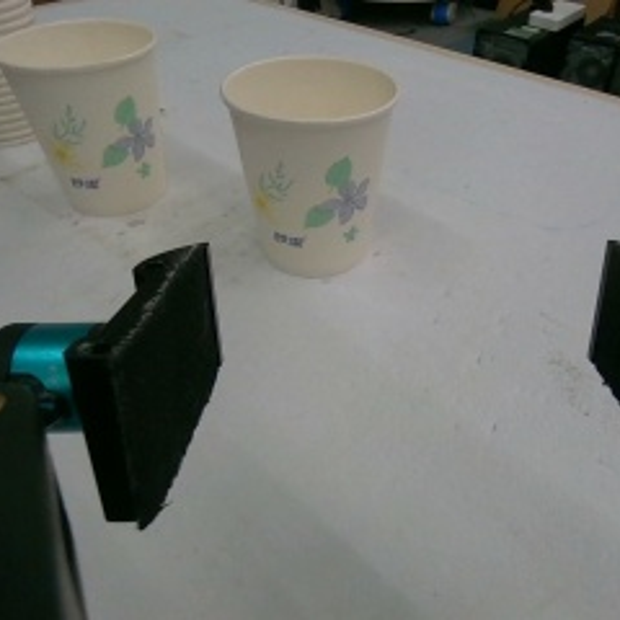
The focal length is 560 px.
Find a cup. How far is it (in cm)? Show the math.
Position in the image: (311, 104)
Edges: (310, 58), (310, 275)
Span in pixels = 275 - 58 = 217 px
Actual span ≈ 9.8 cm
Distance from the camera = focal length · actual span / span in pixels = 560 · 9.8 / 217 = 25.3 cm
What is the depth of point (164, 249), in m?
0.276
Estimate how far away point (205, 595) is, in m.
0.157
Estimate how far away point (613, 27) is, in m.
1.639
